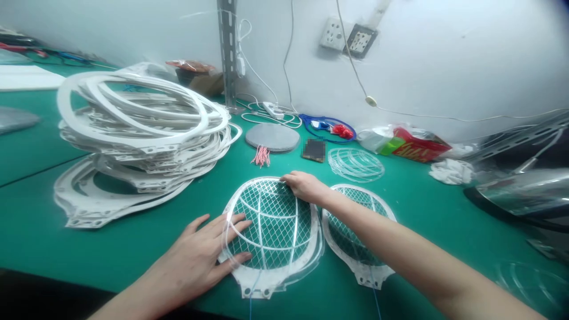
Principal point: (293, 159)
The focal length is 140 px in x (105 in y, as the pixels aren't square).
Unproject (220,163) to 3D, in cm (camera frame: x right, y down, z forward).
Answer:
(-18.0, 1.3, 34.6)

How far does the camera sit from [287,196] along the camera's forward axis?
31.7 cm

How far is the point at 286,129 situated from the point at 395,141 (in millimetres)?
444

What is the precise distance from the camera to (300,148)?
480 mm

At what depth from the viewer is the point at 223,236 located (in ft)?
0.65

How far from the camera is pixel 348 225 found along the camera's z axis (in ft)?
0.77

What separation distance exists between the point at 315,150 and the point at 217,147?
323 millimetres

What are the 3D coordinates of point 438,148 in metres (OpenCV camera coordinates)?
(0.626, -0.060, 0.600)

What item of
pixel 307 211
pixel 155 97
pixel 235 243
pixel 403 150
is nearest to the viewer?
pixel 235 243

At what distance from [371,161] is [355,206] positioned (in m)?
0.36

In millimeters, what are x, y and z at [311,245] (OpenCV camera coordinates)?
(33, 202, 247)

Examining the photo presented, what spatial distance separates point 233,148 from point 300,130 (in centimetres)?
30.1

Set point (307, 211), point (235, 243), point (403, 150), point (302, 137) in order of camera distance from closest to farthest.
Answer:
1. point (235, 243)
2. point (307, 211)
3. point (302, 137)
4. point (403, 150)

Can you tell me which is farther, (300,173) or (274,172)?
(274,172)

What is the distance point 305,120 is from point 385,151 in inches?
15.58

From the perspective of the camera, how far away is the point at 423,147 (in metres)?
0.60

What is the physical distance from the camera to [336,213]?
24.3 centimetres

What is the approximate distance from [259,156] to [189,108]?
0.26 m

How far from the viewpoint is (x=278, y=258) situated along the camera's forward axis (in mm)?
221

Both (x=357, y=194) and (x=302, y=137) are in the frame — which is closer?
(x=357, y=194)

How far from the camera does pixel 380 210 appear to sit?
1.152 ft

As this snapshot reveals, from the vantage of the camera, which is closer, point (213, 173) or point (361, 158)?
point (213, 173)

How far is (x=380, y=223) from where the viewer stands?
21.2 centimetres
